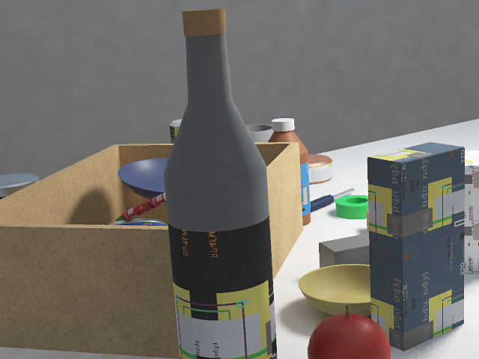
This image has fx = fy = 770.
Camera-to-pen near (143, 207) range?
84cm.

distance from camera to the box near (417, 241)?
65cm.

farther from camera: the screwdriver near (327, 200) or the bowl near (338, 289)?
The screwdriver.

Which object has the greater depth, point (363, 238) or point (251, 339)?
Point (363, 238).

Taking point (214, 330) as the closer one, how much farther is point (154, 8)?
352cm.

